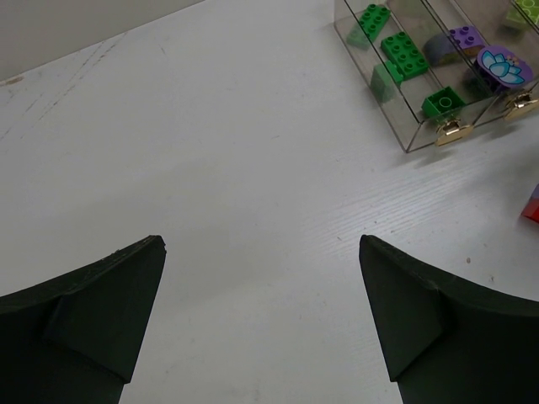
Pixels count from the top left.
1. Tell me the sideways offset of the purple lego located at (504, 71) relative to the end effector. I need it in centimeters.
Right 26.2cm.
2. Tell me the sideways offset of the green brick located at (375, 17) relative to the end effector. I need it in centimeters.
Right 14.2cm.
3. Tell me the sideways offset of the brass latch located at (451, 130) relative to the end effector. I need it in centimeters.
Right 19.0cm.
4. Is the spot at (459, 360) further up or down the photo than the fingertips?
Down.
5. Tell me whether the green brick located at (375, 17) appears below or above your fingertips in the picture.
Above.
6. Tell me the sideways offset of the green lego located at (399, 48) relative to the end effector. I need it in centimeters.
Right 16.7cm.
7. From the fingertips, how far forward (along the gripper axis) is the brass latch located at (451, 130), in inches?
Approximately 7.4in.
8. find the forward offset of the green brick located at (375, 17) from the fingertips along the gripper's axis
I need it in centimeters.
Approximately 38.0cm.
